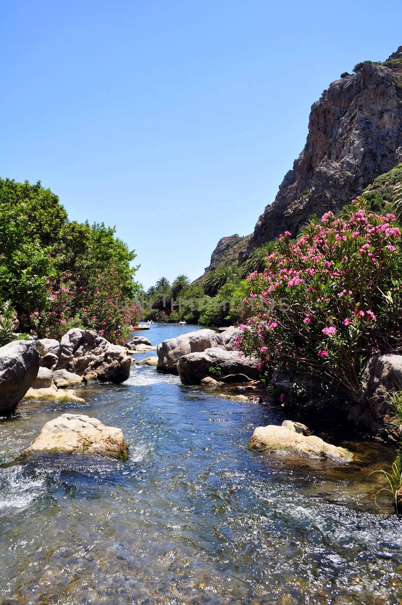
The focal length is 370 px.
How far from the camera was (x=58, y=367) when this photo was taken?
53.5 feet

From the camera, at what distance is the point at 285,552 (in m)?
4.65

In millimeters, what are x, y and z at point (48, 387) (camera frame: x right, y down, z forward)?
(-5457, 3046, 13305)

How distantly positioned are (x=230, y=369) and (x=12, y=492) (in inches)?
488

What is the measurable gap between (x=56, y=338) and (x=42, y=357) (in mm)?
3732

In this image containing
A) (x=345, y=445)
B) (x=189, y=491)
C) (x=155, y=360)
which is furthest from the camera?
(x=155, y=360)

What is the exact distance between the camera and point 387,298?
9766 millimetres

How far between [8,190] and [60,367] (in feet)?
52.9

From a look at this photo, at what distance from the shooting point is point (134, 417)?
1110 cm

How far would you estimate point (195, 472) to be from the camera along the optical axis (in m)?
7.04

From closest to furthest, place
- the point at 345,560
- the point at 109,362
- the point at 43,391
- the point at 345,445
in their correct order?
the point at 345,560 → the point at 345,445 → the point at 43,391 → the point at 109,362

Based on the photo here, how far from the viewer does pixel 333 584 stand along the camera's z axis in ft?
13.4

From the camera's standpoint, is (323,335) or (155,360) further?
(155,360)

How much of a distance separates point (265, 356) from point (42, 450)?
27.3 ft

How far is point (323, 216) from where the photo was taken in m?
11.8

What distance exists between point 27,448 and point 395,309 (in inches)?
367

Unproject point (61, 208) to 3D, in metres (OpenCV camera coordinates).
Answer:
(-9.60, -6.47, 25.56)

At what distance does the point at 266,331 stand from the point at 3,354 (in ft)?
25.6

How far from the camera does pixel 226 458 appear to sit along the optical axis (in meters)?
7.84

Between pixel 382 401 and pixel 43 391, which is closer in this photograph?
pixel 382 401

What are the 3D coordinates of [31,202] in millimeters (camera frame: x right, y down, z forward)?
(-10674, -6326, 23469)

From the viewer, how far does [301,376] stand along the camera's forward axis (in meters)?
12.4

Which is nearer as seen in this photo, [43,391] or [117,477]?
[117,477]
